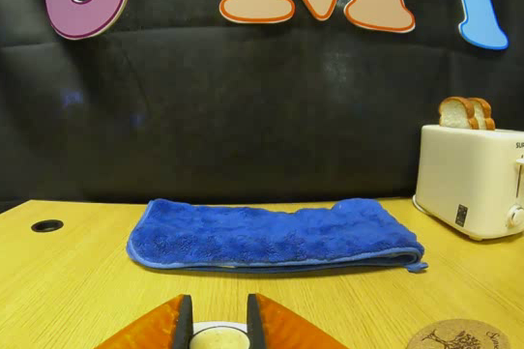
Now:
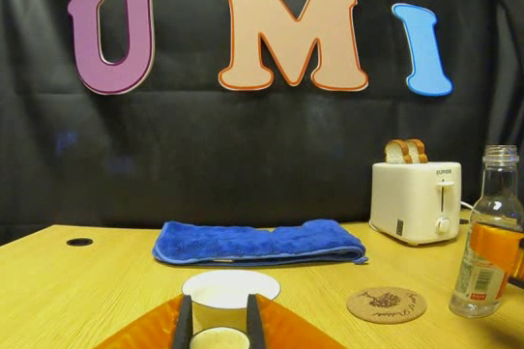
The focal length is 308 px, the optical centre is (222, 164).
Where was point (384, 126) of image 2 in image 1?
[435, 78]
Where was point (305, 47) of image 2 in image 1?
out of view
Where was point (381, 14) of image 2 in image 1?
out of view
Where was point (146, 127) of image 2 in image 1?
[127, 74]
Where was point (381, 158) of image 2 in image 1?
[433, 118]
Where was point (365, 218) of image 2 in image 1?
[409, 193]
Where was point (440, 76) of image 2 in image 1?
[495, 28]
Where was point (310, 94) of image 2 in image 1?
[343, 33]
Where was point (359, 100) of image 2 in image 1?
[403, 44]
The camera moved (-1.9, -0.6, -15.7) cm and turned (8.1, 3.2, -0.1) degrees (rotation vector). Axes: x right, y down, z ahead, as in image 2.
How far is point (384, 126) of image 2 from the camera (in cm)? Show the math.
Same point in image 1: (435, 78)
Lens distortion: too large to triangulate
Estimated depth ≈ 62.5 cm
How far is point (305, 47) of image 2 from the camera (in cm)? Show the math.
Same point in image 1: out of view, so can't triangulate
Estimated depth ≈ 59.9 cm
